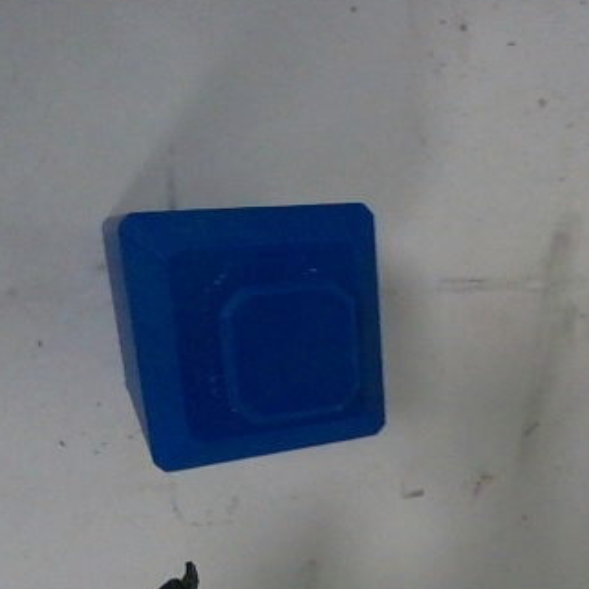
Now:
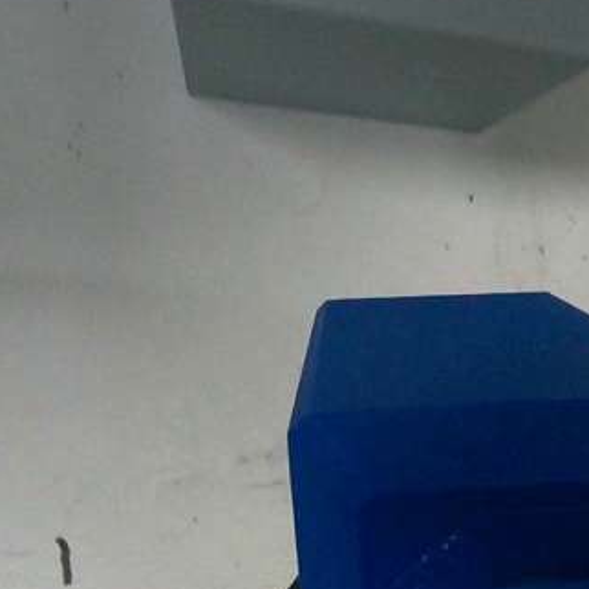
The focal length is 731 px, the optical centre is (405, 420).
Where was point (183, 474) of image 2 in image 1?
[22, 284]
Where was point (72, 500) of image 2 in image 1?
out of view
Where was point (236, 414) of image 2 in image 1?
[91, 206]
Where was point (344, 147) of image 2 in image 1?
out of view
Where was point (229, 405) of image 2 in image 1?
[80, 193]
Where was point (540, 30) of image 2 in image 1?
out of view
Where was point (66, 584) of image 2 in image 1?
out of view
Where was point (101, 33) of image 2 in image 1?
out of view
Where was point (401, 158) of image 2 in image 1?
out of view
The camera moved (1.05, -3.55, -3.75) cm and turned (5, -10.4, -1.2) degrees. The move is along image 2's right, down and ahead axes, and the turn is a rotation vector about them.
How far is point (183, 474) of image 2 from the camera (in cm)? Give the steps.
Match in image 1: (22, 284)
Lens distortion: small
With the camera's turn undone = (22, 284) rotated by (-5, 10.4, 1.2) degrees = (183, 351)
Disparity in y = 351 - 474 = -123 px
Pixels from centre = 351 - 420 = -69 px
Depth = (focal length * move down - pixels from centre * move ahead) / disparity = (731 * (-3.55) - (-69) * (-3.75)) / (-123) = (-2595.05 - 258.75) / (-123) = -2853.8 / (-123) = 23.2 cm
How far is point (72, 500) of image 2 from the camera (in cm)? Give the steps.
Match in image 1: out of view, so can't triangulate
Depth ≈ 22.1 cm
